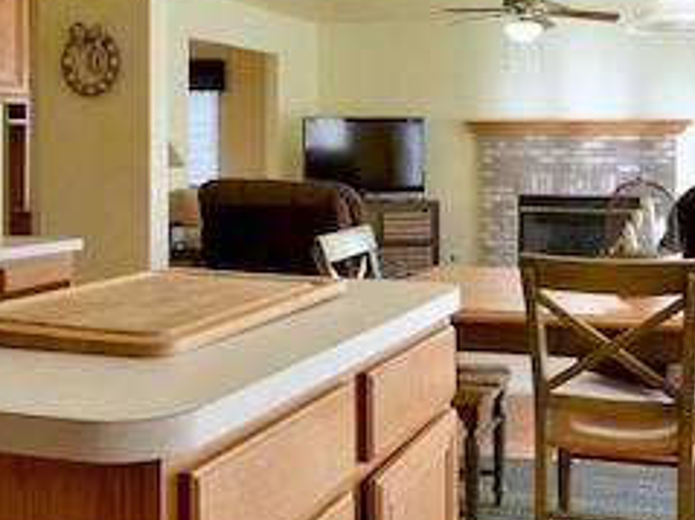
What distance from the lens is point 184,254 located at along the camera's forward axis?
648cm

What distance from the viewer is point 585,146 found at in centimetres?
775

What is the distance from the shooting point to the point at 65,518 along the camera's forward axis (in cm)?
94

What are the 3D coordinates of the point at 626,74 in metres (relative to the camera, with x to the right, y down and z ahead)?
(2.40, -1.60, 7.65)

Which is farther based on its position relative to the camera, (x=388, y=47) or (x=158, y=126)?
(x=388, y=47)

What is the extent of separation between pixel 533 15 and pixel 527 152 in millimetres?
2662

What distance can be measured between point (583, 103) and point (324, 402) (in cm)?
710

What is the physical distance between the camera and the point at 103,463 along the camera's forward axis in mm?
885

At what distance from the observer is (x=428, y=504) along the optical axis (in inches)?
61.8

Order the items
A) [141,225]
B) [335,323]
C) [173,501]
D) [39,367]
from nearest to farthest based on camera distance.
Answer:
[173,501] < [39,367] < [335,323] < [141,225]

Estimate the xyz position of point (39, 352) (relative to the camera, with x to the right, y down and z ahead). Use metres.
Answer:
(-0.36, 0.11, 1.17)

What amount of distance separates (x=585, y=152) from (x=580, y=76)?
0.67 meters

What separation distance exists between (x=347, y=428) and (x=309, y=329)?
0.14m

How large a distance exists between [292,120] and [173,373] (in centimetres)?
750

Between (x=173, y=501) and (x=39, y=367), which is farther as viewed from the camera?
(x=39, y=367)

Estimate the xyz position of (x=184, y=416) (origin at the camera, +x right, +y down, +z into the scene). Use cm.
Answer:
(-14, 14, 89)

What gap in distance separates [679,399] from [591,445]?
0.24m

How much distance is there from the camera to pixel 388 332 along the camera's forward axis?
1351mm

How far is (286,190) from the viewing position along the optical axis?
4.43 m

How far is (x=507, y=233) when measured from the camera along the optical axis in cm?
807

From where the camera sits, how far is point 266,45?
7.91m

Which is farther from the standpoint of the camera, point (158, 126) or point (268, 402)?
point (158, 126)

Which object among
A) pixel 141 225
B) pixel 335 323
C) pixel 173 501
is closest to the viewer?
pixel 173 501
